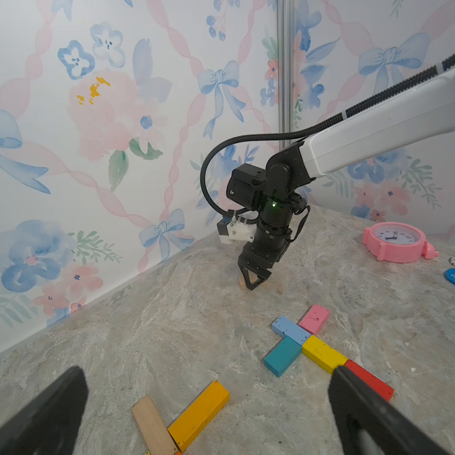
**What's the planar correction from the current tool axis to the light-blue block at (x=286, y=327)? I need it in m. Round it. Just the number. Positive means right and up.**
0.13, -0.25

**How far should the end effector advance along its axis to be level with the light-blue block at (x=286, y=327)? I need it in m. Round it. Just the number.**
0.26

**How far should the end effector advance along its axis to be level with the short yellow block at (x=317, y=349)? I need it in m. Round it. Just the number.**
0.22

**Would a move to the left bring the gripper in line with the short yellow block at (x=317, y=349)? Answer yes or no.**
No

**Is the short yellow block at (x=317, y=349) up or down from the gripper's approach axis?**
down

